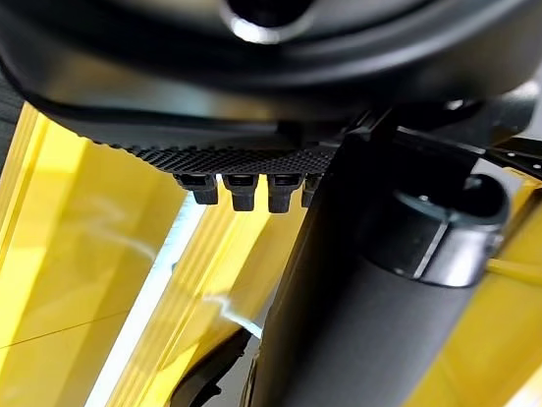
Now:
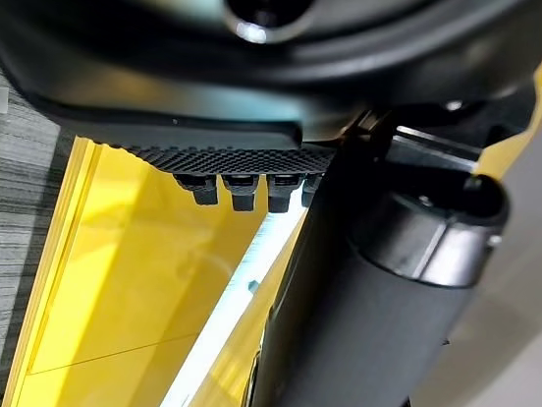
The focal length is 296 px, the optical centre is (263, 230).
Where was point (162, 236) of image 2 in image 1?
[88, 220]
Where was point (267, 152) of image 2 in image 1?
on the gripper
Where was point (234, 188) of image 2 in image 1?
on the gripper
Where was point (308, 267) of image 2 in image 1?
on the gripper
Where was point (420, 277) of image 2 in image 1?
on the gripper
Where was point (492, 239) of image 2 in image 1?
on the gripper
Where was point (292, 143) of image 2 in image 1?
on the gripper
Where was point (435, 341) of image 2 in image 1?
on the gripper
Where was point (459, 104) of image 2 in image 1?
on the gripper
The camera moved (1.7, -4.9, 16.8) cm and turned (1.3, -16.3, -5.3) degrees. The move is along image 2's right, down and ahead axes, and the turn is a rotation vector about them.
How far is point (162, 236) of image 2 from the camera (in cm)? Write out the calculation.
Match in image 1: (88, 220)
Lens distortion: small
Without the rotation = (88, 220) rotated by (-1.3, 16.3, 5.3) degrees = (189, 217)
Shift in x = 189 - 162 = 27 px
Pixels from centre = 189 - 263 = -74 px
Depth = (focal length * move right - pixels from centre * move ahead) / shift = (296 * 1.7 - (-74) * 16.8) / 27 = (503.2 - (-1243.2)) / 27 = 1746.4 / 27 = 64.7 cm
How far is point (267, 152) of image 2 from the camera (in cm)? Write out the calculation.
Match in image 1: it moves with the camera, so can't triangulate
Estimated depth ~ 7.7 cm
